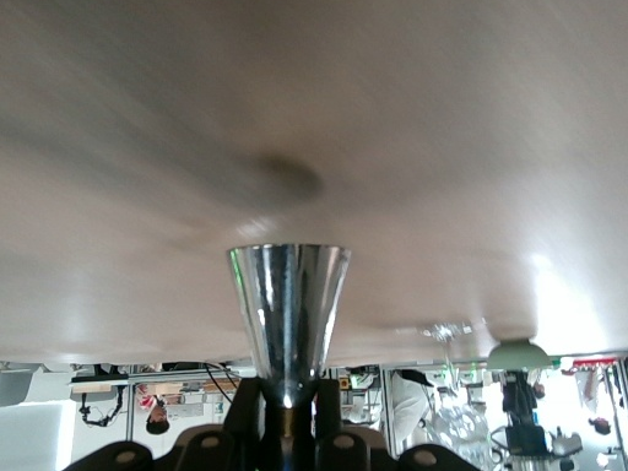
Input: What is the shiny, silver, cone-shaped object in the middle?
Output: It is a metal cup that looks like a bar jigger.
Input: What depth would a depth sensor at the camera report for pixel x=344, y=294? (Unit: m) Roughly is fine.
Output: approx. 0.35 m
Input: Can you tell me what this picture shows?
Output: A black gripper holds a shiny metal cup near a smooth, brushed-looking surface, with people, metal frames and clear glassware in the background.
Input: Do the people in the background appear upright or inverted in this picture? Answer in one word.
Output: Inverted
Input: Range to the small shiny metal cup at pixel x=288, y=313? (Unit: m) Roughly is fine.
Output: approx. 0.13 m
